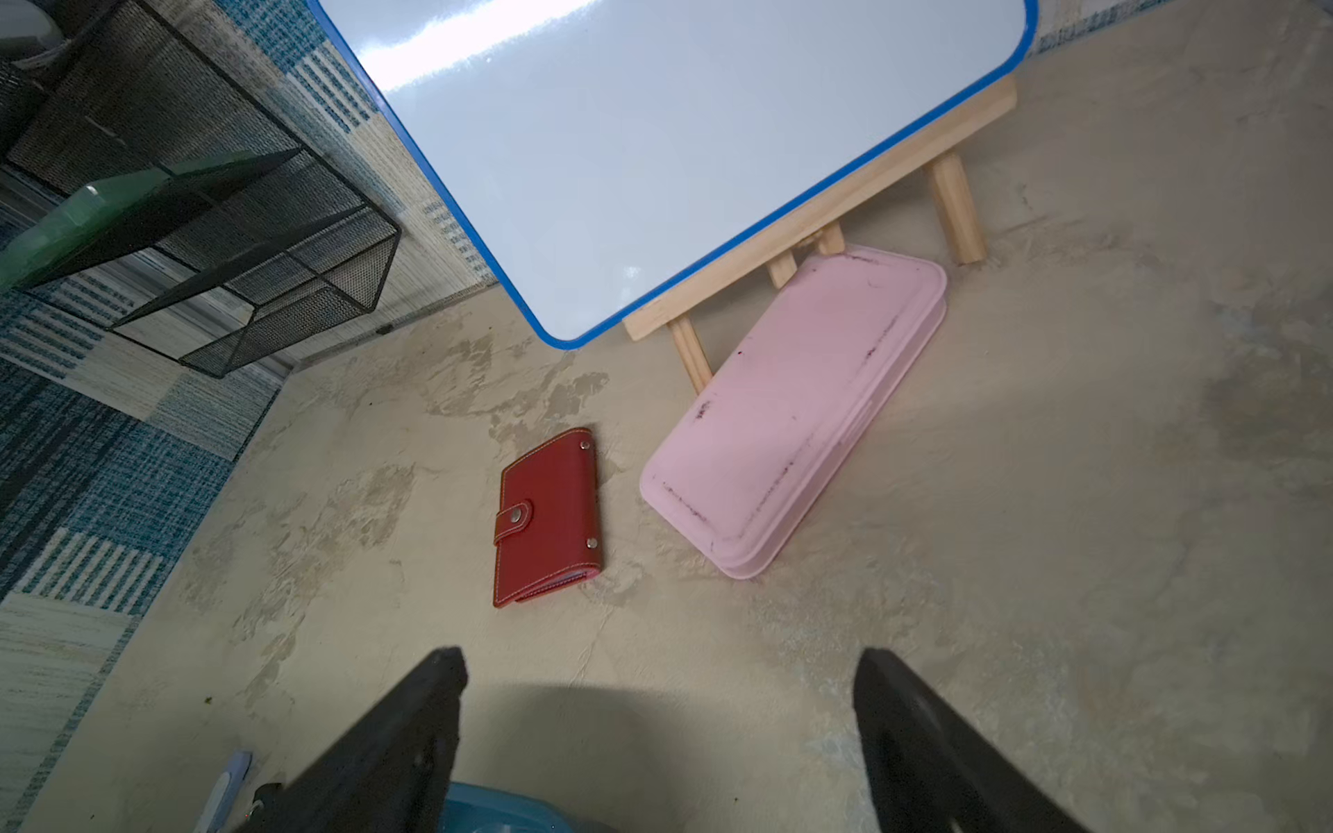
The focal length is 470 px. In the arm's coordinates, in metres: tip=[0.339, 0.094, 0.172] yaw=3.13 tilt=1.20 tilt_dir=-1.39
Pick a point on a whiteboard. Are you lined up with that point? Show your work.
Whiteboard: pixel (613, 134)
Where the gripper would land, going straight down: (820, 761)
Error right in the image ≈ -0.023 m
Error up in the image ≈ 0.239 m
Image right, in the arm's axes = (cos(yaw), sin(yaw)) = (cos(3.13), sin(3.13)) = (-1.000, 0.012)
Image up, in the arm's axes = (-sin(yaw), cos(yaw)) = (-0.012, -1.000)
Move = error right × image right + error up × image up = -0.023 × (-1.000, 0.012) + 0.239 × (-0.012, -1.000) = (0.020, -0.239) m
New position = tip + move = (0.339, 0.094) + (0.020, -0.239) = (0.359, -0.145) m
Distance to move = √(0.020² + (-0.239)²) = 0.240 m
Lined up (within 0.02 m)? 0.240 ≥ 0.02, so no
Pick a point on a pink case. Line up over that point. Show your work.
Pink case: pixel (747, 461)
Where the gripper would land, going straight down: (820, 761)
Error right in the image ≈ -0.006 m
Error up in the image ≈ 0.125 m
Image right, in the arm's axes = (cos(yaw), sin(yaw)) = (cos(3.13), sin(3.13)) = (-1.000, 0.012)
Image up, in the arm's axes = (-sin(yaw), cos(yaw)) = (-0.012, -1.000)
Move = error right × image right + error up × image up = -0.006 × (-1.000, 0.012) + 0.125 × (-0.012, -1.000) = (0.005, -0.125) m
New position = tip + move = (0.339, 0.094) + (0.005, -0.125) = (0.344, -0.031) m
Distance to move = √(0.005² + (-0.125)²) = 0.125 m
Already lined up (within 0.02 m)? 0.125 ≥ 0.02, so no
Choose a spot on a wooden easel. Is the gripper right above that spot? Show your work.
Wooden easel: pixel (927, 148)
Where the gripper would land, going straight down: (820, 761)
Error right in the image ≈ 0.120 m
Error up in the image ≈ 0.228 m
Image right, in the arm's axes = (cos(yaw), sin(yaw)) = (cos(3.13), sin(3.13)) = (-1.000, 0.012)
Image up, in the arm's axes = (-sin(yaw), cos(yaw)) = (-0.012, -1.000)
Move = error right × image right + error up × image up = 0.120 × (-1.000, 0.012) + 0.228 × (-0.012, -1.000) = (-0.123, -0.227) m
New position = tip + move = (0.339, 0.094) + (-0.123, -0.227) = (0.216, -0.133) m
Distance to move = √((-0.123)² + (-0.227)²) = 0.258 m
Lined up (within 0.02 m)? 0.258 ≥ 0.02, so no
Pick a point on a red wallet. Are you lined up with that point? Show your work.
Red wallet: pixel (548, 533)
Where the gripper would land, going straight down: (820, 761)
Error right in the image ≈ -0.150 m
Error up in the image ≈ 0.120 m
Image right, in the arm's axes = (cos(yaw), sin(yaw)) = (cos(3.13), sin(3.13)) = (-1.000, 0.012)
Image up, in the arm's axes = (-sin(yaw), cos(yaw)) = (-0.012, -1.000)
Move = error right × image right + error up × image up = -0.150 × (-1.000, 0.012) + 0.120 × (-0.012, -1.000) = (0.149, -0.122) m
New position = tip + move = (0.339, 0.094) + (0.149, -0.122) = (0.488, -0.028) m
Distance to move = √(0.149² + (-0.122)²) = 0.193 m
Lined up (within 0.02 m)? 0.193 ≥ 0.02, so no
